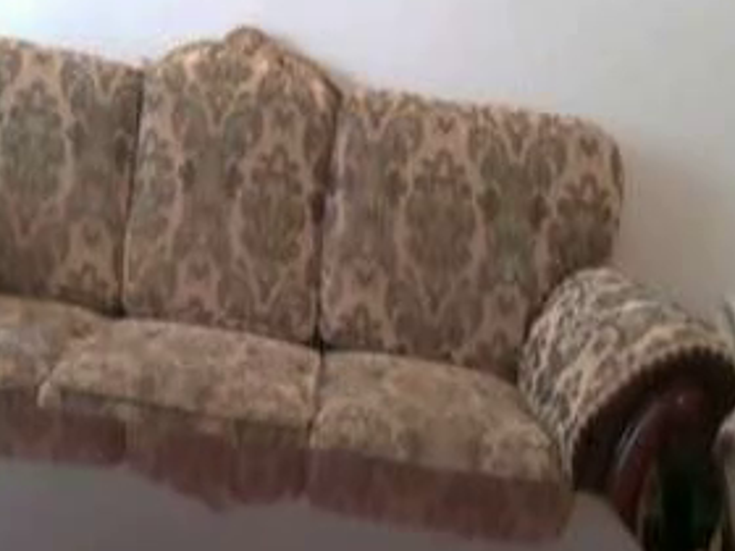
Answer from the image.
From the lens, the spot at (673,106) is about 261.4 cm away.
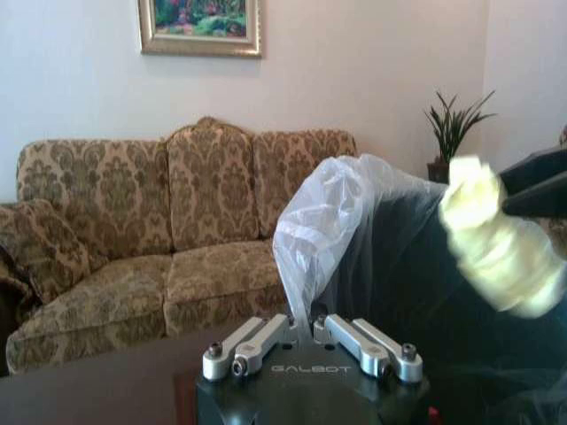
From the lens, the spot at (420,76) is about 254.0 cm away.
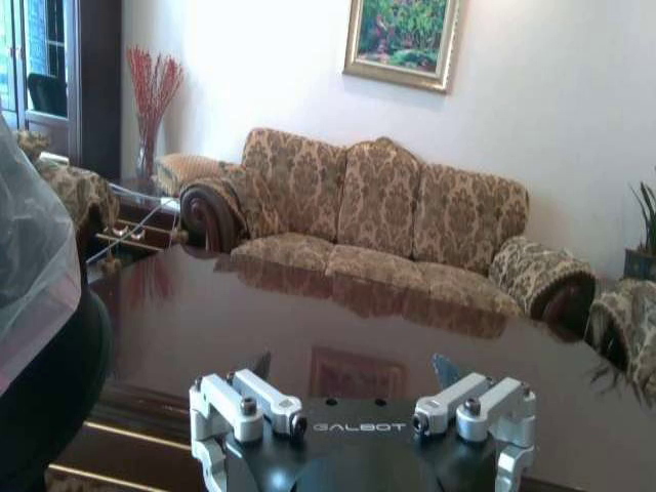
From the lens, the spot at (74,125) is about 236.7 cm away.
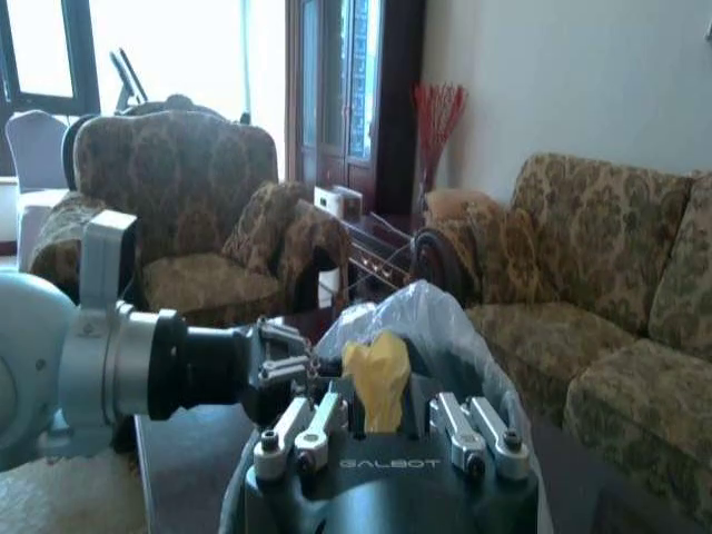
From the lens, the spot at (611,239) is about 161.3 cm away.
